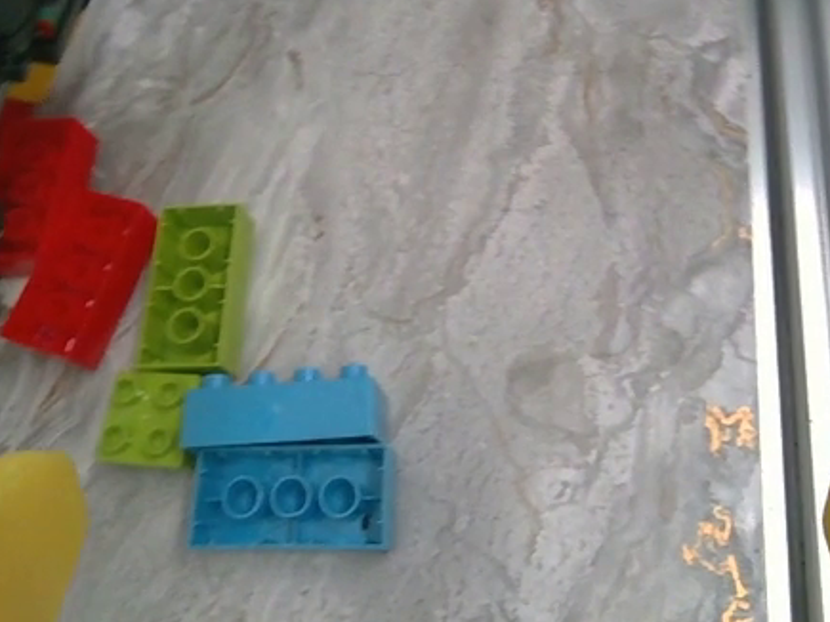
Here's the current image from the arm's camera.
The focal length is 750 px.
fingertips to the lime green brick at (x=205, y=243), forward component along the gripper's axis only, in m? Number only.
0.187
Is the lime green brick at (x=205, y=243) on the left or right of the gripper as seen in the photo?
left
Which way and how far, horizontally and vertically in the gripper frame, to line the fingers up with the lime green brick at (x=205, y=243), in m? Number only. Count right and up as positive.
[-0.095, -0.063]
